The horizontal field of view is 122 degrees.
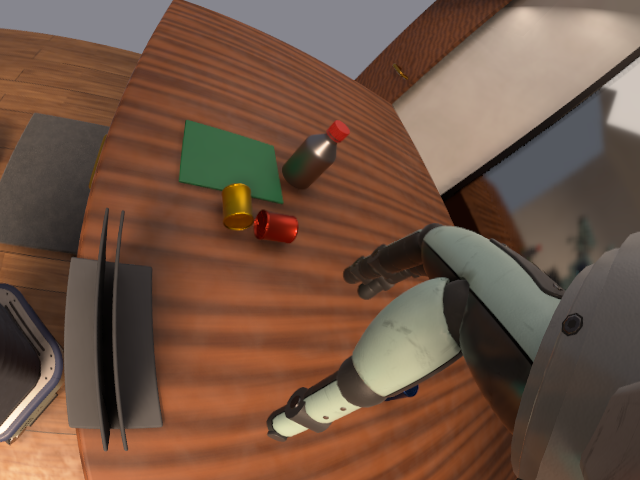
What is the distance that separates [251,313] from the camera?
0.371 metres

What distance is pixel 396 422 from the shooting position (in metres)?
0.419

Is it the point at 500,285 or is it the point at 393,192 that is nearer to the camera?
the point at 500,285

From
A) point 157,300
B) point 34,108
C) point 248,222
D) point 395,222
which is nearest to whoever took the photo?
point 157,300

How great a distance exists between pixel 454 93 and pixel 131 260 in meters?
1.582

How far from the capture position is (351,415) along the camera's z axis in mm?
380

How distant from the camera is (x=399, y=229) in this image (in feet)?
2.346

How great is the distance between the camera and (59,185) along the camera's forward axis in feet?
3.339

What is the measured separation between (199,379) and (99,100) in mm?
1921

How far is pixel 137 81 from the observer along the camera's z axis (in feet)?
1.385

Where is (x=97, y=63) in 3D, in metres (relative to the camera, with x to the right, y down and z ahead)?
(-1.567, -1.243, 1.449)

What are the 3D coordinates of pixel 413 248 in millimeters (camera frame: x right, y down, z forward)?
(39, 4, 123)

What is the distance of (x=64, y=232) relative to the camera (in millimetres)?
966

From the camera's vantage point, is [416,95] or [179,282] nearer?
[179,282]

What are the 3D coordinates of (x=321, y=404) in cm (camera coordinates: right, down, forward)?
(0.1, 5.5, 9.1)

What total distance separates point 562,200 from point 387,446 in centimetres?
101.9

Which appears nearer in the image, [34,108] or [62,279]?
[62,279]

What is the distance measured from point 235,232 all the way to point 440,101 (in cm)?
143.4

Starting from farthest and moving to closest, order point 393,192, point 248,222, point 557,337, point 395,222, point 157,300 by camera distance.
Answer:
point 393,192, point 395,222, point 248,222, point 157,300, point 557,337

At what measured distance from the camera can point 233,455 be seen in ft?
0.859

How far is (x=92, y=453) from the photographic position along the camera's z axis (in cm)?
17.5

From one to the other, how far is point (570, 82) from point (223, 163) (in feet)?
4.587

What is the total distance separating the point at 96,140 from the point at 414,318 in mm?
1773
